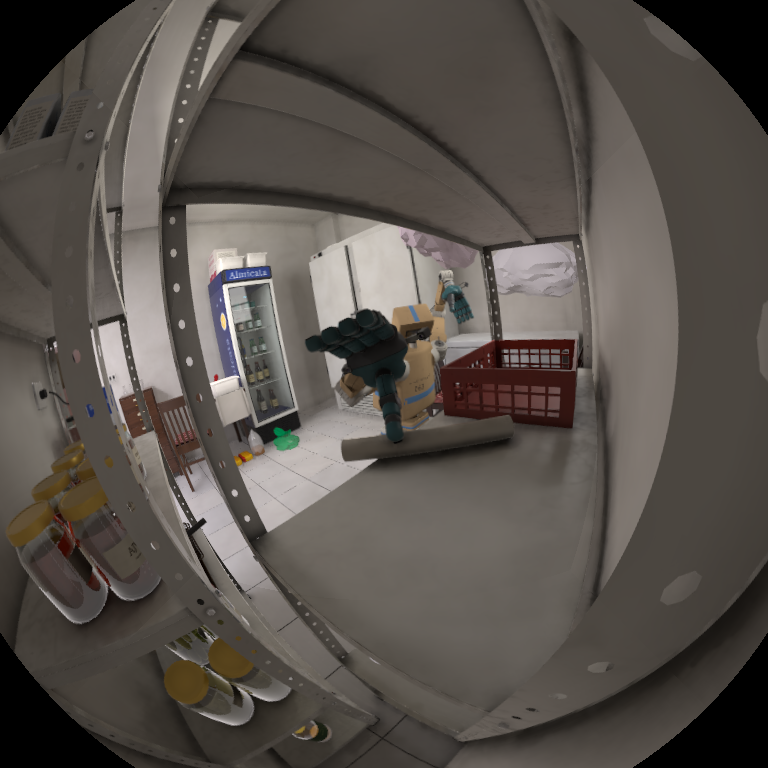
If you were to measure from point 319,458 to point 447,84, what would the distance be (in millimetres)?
2592

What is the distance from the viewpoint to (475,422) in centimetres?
45.1

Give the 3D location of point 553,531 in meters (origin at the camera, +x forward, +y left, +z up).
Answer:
(0.230, -0.184, -0.161)

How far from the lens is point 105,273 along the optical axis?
323mm

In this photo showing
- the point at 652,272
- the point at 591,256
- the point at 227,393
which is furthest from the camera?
the point at 227,393

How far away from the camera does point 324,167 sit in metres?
0.26

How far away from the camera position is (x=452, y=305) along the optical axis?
142.4 cm

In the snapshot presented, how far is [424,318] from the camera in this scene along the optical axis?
4.242 feet

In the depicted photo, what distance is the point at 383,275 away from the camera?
8.346ft

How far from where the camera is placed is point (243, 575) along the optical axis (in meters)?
1.13

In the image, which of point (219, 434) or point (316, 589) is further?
point (219, 434)

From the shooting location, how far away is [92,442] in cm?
11.6

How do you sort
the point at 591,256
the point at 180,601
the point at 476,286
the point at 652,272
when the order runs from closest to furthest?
1. the point at 652,272
2. the point at 180,601
3. the point at 591,256
4. the point at 476,286

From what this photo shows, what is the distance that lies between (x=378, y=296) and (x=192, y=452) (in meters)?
2.85

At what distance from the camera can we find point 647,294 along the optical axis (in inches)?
5.14

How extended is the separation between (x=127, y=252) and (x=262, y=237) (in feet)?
6.24

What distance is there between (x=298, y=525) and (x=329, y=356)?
3.21m

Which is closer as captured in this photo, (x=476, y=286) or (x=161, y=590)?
(x=161, y=590)

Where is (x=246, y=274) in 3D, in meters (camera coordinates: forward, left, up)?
(2.545, 1.475, 1.175)

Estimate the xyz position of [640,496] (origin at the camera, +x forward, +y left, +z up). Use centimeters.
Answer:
(12.4, -18.3, -8.0)

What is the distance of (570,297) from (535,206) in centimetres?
234.3

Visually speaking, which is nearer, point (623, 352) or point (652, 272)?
point (652, 272)

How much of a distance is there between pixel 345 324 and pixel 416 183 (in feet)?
0.81
